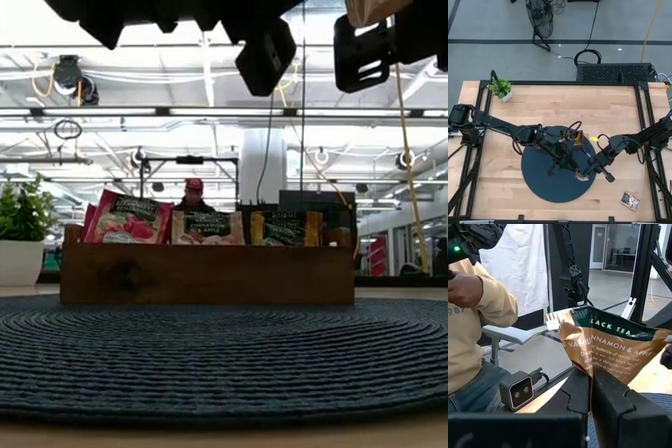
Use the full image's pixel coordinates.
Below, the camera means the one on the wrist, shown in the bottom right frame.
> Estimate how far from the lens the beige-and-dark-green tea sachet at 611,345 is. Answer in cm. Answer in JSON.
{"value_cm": 9.8}
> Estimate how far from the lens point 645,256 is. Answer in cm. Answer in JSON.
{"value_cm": 51.8}
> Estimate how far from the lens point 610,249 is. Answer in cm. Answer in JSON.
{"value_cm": 453.3}
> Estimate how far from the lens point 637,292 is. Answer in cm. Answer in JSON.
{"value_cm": 56.3}
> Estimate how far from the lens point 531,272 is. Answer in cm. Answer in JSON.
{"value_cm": 243.6}
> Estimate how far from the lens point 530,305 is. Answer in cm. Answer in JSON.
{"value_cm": 256.7}
